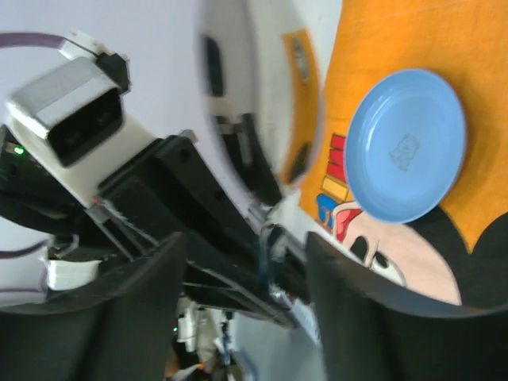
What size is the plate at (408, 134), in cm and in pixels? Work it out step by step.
Real size ≈ 19.3 cm
Edge pixels: (380, 220), (430, 72)
Size in the image = √((430 - 380)² + (220 - 72)²) = 156 px
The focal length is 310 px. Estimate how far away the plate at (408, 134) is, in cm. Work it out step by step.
Depth = focal length · real size / size in the image = 310 · 19.3 / 156 = 38.4 cm
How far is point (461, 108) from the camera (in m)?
0.323
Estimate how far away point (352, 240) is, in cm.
51.3
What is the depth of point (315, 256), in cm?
12.0
